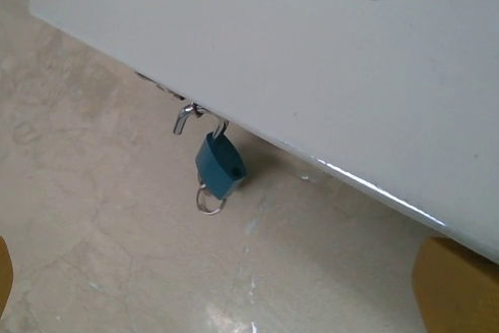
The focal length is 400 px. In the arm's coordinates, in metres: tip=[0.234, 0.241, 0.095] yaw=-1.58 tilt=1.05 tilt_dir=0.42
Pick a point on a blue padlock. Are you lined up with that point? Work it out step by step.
Blue padlock: pixel (221, 160)
Spot straight below the gripper: (338, 274)
Error right in the image: about -0.035 m
Error up in the image: about 0.046 m
Image right, in the arm's axes = (cos(yaw), sin(yaw)) = (cos(-1.58), sin(-1.58)) = (-0.009, -1.000)
Image up, in the arm's axes = (-sin(yaw), cos(yaw)) = (1.000, -0.009)
Move = error right * image right + error up * image up = -0.035 * (-0.009, -1.000) + 0.046 * (1.000, -0.009) = (0.046, 0.035) m
Target = tip + move = (0.234, 0.241) + (0.046, 0.035) = (0.280, 0.276) m
Distance to move = sqrt(0.046^2 + 0.035^2) = 0.058 m
Lined up (within 0.02 m)? 0.058 >= 0.02, so no
